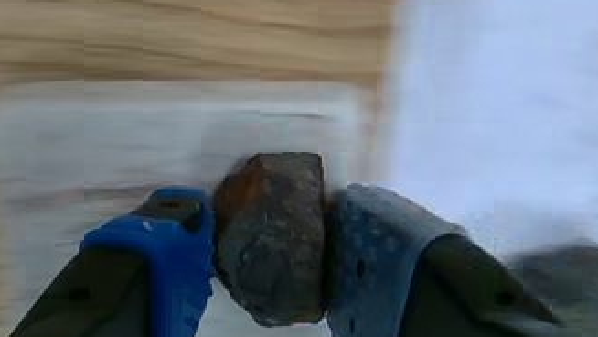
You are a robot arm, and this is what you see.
With the gripper opened to 0.9 centimetres, will the rusty dark mineral @ (x=267, y=206) fit between the fingers?
A) No
B) Yes
A)
